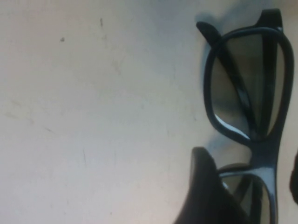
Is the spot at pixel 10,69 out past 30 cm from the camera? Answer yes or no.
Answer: No
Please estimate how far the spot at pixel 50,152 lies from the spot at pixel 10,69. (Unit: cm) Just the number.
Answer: 5.8
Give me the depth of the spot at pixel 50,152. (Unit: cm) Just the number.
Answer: 18.9
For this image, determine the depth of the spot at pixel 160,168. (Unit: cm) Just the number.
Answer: 19.4
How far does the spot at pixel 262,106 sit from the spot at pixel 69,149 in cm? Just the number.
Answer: 12.8
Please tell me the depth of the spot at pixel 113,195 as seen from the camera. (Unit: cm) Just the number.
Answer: 19.8
